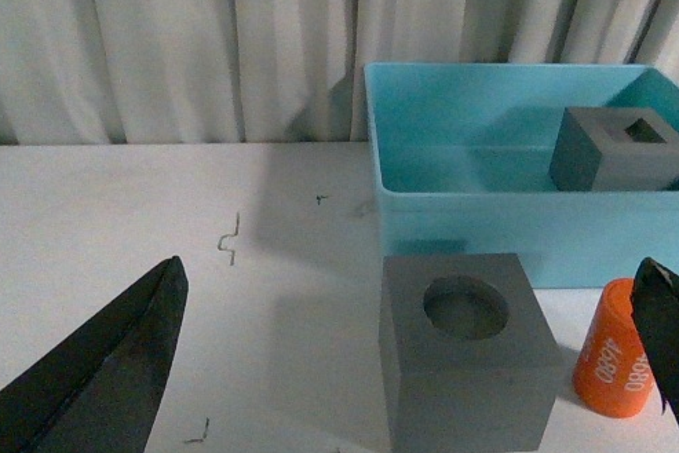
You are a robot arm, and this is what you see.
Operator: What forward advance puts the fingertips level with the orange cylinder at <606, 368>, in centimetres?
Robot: Around 14.3 centimetres to go.
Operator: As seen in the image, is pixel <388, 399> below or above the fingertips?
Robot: In the image, pixel <388, 399> is below the fingertips.
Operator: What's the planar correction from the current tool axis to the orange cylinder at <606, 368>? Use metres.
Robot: Go 0.149 metres to the right and 0.213 metres down.
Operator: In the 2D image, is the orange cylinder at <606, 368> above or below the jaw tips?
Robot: The orange cylinder at <606, 368> appears below the jaw tips in the 2D image.
